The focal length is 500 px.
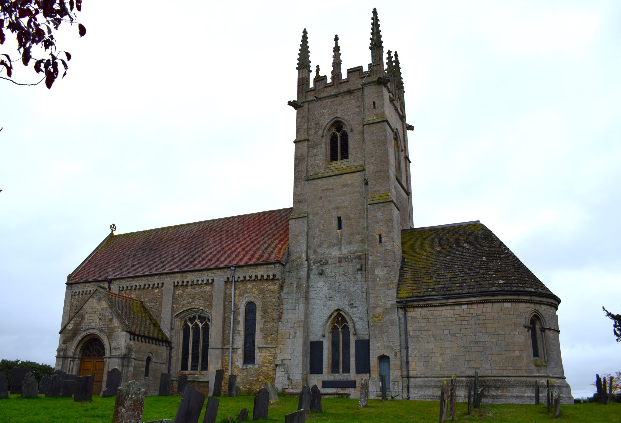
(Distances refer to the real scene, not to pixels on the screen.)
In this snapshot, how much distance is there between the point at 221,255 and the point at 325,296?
7.59 meters

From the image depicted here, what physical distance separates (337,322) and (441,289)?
575cm

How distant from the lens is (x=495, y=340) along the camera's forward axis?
22250mm

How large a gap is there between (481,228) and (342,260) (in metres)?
7.90

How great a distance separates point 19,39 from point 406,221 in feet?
89.8

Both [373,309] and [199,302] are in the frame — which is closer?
[373,309]

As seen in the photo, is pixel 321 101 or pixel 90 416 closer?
pixel 90 416

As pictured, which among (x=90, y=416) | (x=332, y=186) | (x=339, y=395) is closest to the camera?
(x=90, y=416)

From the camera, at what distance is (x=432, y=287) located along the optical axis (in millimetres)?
24297

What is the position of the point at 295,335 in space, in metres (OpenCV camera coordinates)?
(-0.78, 6.39, 26.05)

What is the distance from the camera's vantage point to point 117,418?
11.0 meters

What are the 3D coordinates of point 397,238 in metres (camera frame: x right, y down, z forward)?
(4.72, 1.44, 27.11)

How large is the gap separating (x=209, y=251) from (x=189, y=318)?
4.32 meters

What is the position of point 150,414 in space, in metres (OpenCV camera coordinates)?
(-5.25, 6.67, 16.52)

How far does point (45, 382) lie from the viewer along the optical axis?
2131 centimetres

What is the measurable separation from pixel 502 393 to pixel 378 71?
18.8 m

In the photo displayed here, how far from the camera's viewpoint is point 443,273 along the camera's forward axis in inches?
978

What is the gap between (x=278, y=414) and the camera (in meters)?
17.3

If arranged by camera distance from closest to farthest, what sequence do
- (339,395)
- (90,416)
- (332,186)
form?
(90,416) → (339,395) → (332,186)

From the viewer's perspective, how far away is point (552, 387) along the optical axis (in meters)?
21.2

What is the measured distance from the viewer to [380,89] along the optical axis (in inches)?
1167

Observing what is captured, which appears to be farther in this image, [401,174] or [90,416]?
[401,174]

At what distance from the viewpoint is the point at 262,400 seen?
51.5 feet
